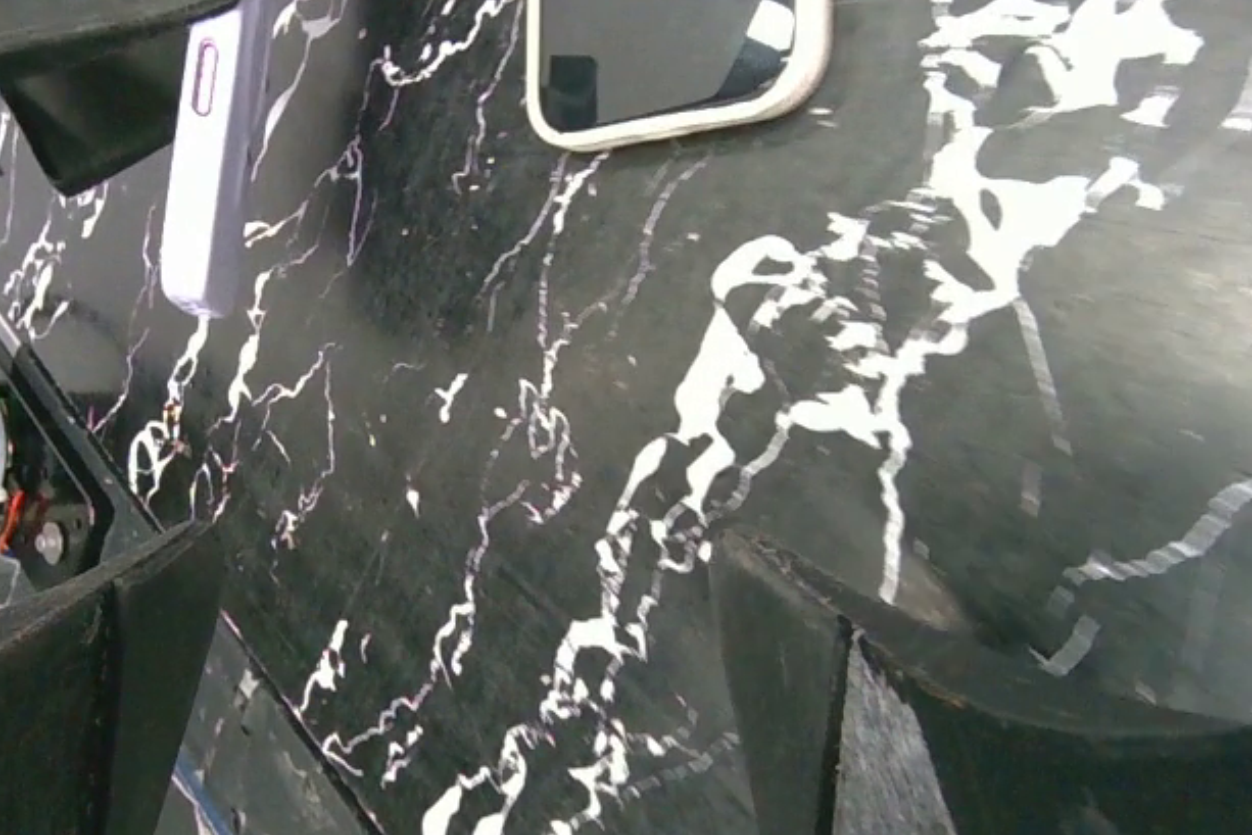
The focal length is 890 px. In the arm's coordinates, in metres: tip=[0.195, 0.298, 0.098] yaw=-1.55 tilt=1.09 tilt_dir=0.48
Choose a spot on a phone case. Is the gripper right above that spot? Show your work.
Phone case: pixel (648, 129)
Going straight down, the gripper lands at: (694, 524)
Offset right in the picture ≈ -0.004 m
Offset up in the picture ≈ 0.095 m
Picture right, in the arm's axes = (cos(yaw), sin(yaw)) = (cos(-1.55), sin(-1.55)) = (0.021, -1.000)
Picture up, in the arm's axes = (-sin(yaw), cos(yaw)) = (1.000, 0.021)
Move = offset right × picture right + offset up × picture up = -0.004 × (0.021, -1.000) + 0.095 × (1.000, 0.021) = (0.095, 0.006) m
Target = tip + move = (0.195, 0.298) + (0.095, 0.006) = (0.290, 0.304) m
Distance to move = √(0.095² + 0.006²) = 0.095 m
Lined up (within 0.02 m)? 0.095 ≥ 0.02, so no
